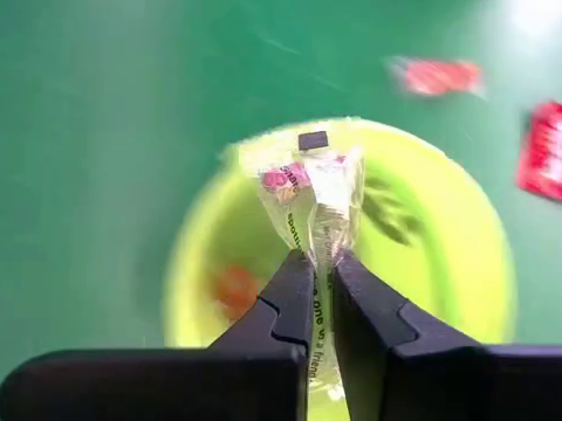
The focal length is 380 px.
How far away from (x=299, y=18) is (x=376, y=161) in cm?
14.5

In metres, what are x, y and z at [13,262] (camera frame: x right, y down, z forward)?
(-0.161, 0.031, 0.231)

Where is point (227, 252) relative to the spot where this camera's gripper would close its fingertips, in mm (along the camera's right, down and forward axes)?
(-47, 8, 129)

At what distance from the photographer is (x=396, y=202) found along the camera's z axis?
0.206 meters

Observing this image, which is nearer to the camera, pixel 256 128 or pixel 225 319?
pixel 225 319

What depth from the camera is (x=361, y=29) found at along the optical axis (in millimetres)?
282

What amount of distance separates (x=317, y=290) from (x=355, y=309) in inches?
1.02

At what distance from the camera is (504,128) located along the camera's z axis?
30.6 cm

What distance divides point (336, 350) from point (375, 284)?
2.3cm

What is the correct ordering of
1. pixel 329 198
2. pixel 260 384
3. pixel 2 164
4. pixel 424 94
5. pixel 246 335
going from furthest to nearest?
pixel 424 94 > pixel 2 164 > pixel 329 198 > pixel 246 335 > pixel 260 384

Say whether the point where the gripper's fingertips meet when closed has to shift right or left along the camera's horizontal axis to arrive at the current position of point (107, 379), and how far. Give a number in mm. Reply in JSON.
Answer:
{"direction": "left", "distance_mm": 30}

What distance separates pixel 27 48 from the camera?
236mm

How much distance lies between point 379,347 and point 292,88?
0.773 feet

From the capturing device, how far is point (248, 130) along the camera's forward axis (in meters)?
0.263

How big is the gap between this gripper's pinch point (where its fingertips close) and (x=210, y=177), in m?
0.165

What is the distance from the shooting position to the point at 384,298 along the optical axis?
0.075 meters

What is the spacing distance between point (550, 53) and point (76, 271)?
408 mm

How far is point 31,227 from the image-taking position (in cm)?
23.4

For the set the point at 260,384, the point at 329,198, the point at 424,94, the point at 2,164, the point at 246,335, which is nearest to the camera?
the point at 260,384

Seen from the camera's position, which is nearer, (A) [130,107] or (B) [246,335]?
(B) [246,335]

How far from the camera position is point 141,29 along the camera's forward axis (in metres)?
0.250

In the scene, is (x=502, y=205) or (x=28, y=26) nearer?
(x=28, y=26)

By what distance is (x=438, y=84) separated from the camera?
0.947ft

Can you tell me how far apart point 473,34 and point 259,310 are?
0.326 m

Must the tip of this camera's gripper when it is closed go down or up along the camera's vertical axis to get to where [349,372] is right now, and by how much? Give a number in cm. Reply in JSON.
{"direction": "down", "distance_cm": 1.7}

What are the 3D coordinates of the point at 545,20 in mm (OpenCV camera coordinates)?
(229, -165, 318)

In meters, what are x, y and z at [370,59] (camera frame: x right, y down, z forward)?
(0.068, -0.114, 0.283)
